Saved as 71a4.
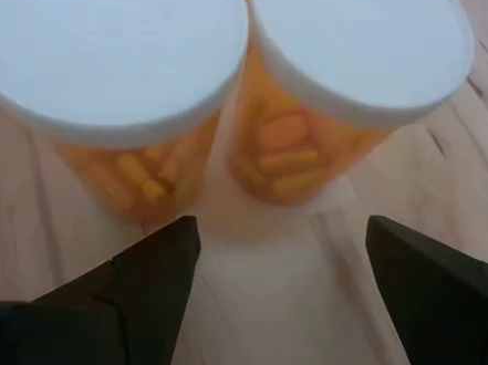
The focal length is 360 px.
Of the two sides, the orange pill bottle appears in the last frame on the right.
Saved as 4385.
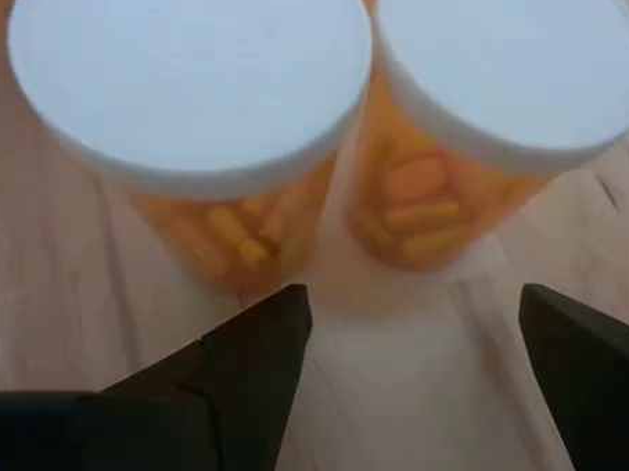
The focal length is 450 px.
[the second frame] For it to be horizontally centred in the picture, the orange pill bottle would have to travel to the left.
